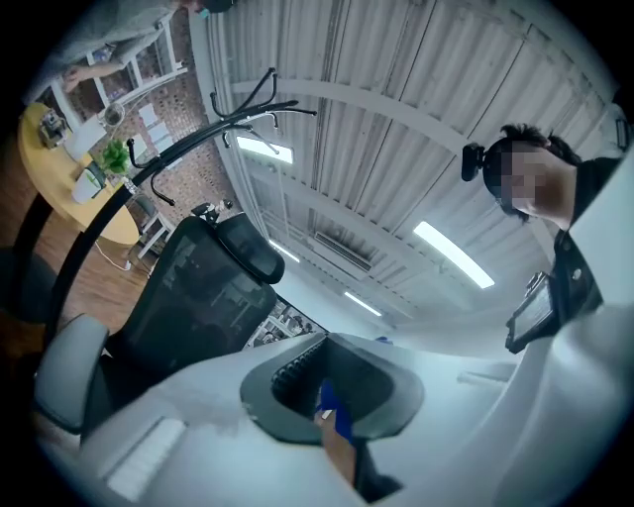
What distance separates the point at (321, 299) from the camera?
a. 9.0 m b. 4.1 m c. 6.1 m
b
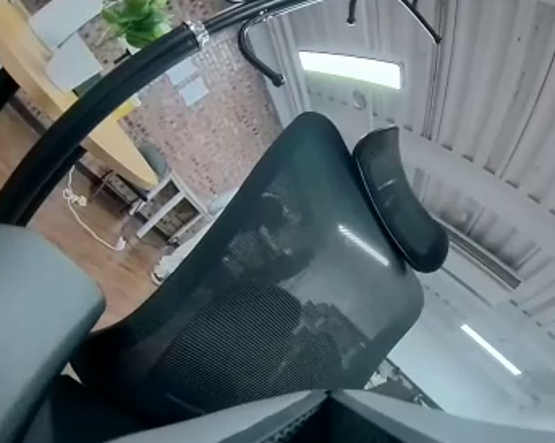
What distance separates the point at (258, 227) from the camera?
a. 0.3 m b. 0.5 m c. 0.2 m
a
